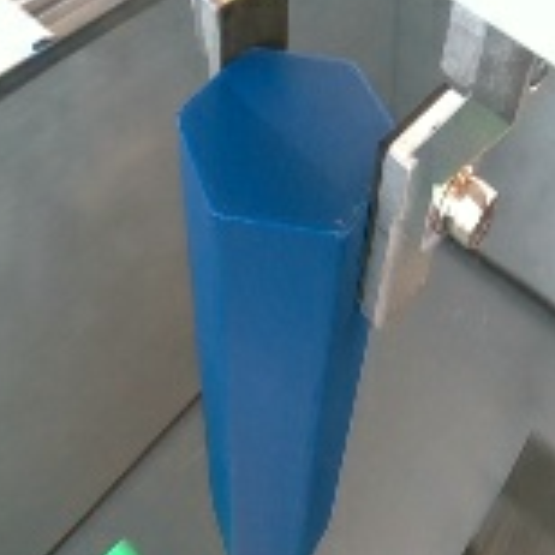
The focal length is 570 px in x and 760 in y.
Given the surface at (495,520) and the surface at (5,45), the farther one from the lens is the surface at (5,45).
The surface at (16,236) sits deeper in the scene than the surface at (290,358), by 23.6 centimeters.
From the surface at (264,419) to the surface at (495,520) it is 29.1 centimeters.
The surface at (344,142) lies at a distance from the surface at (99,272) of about 31.3 centimeters.
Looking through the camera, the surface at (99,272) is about 40.6 centimeters away.
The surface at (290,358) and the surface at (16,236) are 29.8 centimeters apart.
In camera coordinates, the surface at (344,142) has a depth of 12.8 centimeters.
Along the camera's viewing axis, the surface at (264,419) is 15.9 centimeters out.
